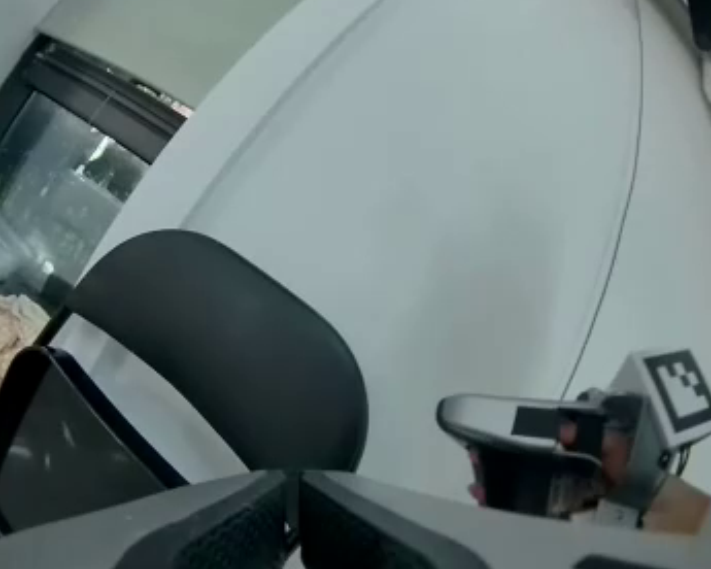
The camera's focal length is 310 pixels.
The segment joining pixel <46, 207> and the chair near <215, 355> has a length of 0.873m.
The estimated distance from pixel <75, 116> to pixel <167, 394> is 0.884m.
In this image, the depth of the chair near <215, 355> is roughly 0.332m.
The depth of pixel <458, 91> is 0.519m.
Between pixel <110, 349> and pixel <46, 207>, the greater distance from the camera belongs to pixel <46, 207>.
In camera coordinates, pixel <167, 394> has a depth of 0.409m.
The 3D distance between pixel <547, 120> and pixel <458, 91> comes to 0.201m.
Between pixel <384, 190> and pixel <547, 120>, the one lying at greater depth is pixel <547, 120>.
